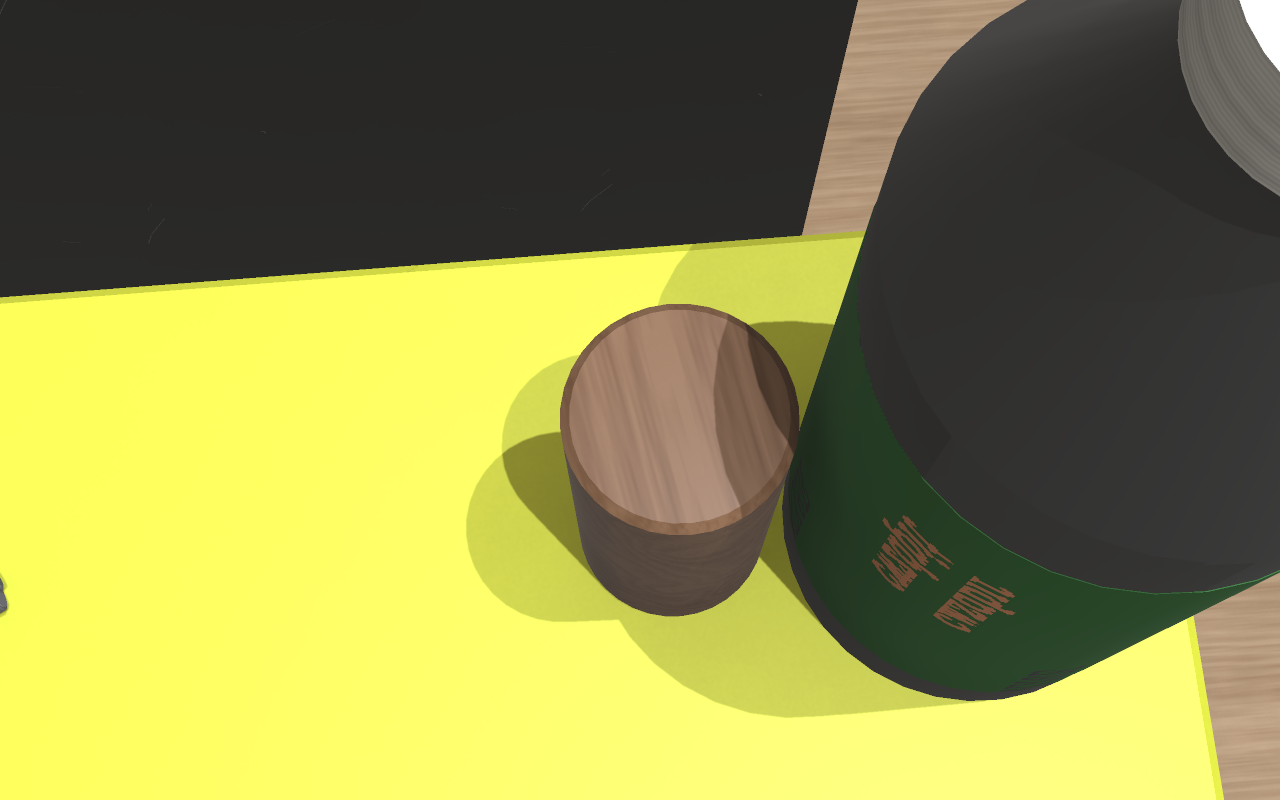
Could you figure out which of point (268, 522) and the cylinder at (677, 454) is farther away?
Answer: point (268, 522)
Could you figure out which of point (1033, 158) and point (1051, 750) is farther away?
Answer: point (1051, 750)
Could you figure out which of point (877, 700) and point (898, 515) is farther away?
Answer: point (877, 700)
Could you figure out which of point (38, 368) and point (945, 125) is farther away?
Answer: point (38, 368)
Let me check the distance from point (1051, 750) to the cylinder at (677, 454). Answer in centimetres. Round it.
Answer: 11
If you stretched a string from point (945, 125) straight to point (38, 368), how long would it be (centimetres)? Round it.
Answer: 20
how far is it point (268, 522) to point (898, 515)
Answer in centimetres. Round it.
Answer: 14
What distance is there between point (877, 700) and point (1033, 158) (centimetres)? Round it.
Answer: 16
